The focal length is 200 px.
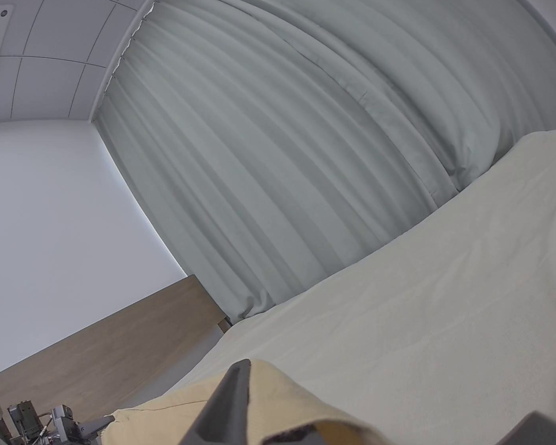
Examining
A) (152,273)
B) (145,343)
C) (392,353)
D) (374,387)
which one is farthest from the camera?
(152,273)

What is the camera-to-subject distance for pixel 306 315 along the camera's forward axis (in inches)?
27.79

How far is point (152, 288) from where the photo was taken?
1138mm

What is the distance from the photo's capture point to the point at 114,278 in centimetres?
97.8

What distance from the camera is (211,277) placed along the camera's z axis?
126.8 centimetres

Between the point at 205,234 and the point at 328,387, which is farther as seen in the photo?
the point at 205,234

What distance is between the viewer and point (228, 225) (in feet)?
3.932

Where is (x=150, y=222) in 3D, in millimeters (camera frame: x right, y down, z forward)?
(-975, -26, 1410)

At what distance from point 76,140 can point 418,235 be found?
257.9cm

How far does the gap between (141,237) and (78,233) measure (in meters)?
0.449

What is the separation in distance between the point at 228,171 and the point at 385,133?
2.627 ft

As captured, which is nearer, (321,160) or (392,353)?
(392,353)

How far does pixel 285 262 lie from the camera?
3.678ft

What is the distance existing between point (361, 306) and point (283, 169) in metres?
0.734

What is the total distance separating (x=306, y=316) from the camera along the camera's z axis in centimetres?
68.6

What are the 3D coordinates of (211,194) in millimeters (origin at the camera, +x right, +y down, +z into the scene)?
(-399, -174, 1218)

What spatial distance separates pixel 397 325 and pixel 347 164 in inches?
29.67

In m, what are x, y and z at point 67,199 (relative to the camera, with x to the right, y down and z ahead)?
(-1.464, -0.231, 1.007)

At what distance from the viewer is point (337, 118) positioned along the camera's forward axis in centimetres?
90.2

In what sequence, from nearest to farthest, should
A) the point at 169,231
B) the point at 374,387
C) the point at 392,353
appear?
the point at 374,387, the point at 392,353, the point at 169,231

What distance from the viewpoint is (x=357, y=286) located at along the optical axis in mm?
666

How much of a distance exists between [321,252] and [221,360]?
2.314 feet

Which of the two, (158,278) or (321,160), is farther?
(158,278)
